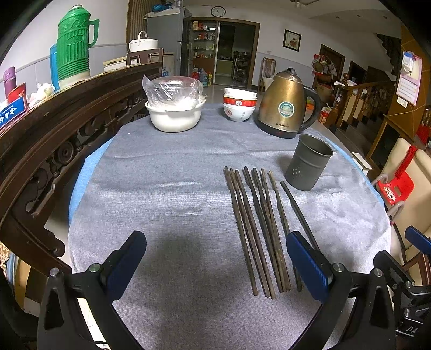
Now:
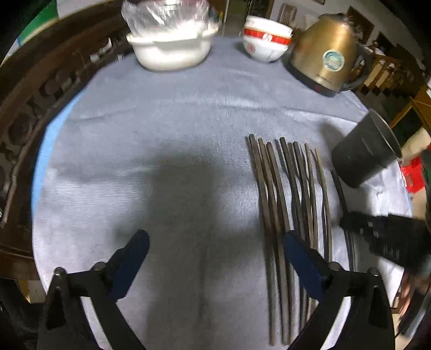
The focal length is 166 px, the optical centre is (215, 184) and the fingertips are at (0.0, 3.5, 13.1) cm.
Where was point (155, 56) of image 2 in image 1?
[165, 121]
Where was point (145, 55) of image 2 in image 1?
[157, 120]
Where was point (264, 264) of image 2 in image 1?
[239, 239]
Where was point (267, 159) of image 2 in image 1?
[235, 179]
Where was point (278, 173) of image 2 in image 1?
[243, 185]
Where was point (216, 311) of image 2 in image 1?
[208, 273]
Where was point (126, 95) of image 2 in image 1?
[146, 146]
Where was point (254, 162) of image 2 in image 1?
[227, 181]
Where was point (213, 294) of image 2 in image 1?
[204, 263]
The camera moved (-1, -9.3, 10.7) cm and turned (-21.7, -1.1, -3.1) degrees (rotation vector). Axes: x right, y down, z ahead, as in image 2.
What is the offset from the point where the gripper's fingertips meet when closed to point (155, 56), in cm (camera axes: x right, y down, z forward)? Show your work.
In image 1: (165, 121)
Lens distortion: too large to triangulate
Estimated depth ≈ 18.4 cm
Right of the camera ≈ -9.1 cm
Down from the camera ≈ -19.7 cm
From the fingertips = (right, down, depth) − fingertips = (-9.1, -19.7, 18.4) − (0.0, 3.5, 13.1) = (-9.1, -23.2, 5.3) cm
Between the fingers? no
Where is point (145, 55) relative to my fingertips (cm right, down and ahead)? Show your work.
In image 1: (157, 120)
Lens distortion: too large to triangulate
Estimated depth ≈ 17.6 cm
Right of the camera ≈ -10.5 cm
Down from the camera ≈ -19.5 cm
From the fingertips = (right, down, depth) − fingertips = (-10.5, -19.5, 17.6) − (0.0, 3.5, 13.1) = (-10.5, -23.0, 4.5) cm
Between the fingers? no
